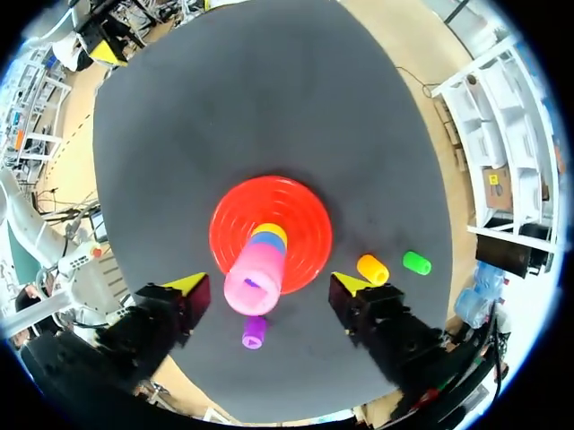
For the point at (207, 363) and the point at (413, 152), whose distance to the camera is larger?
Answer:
point at (207, 363)
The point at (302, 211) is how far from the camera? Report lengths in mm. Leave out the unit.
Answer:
243
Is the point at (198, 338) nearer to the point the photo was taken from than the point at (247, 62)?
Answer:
No
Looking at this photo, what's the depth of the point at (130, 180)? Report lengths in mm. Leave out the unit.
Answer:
276
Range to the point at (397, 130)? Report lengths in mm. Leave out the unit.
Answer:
245
